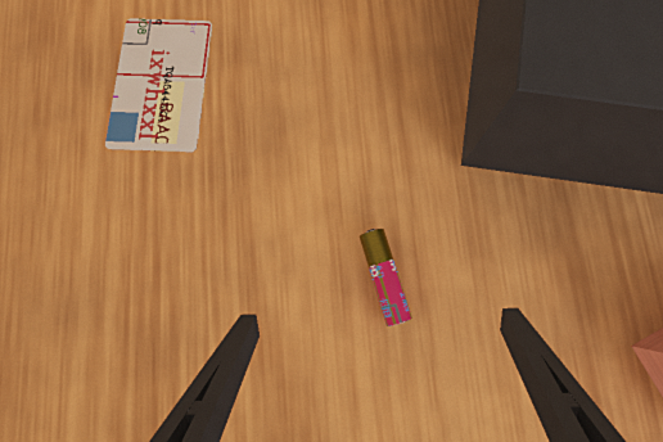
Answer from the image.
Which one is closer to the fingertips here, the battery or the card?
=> the battery
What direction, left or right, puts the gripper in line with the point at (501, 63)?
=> right
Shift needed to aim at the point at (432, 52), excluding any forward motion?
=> right by 3.6 cm, up by 6.1 cm
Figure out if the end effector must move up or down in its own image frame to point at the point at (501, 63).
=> up
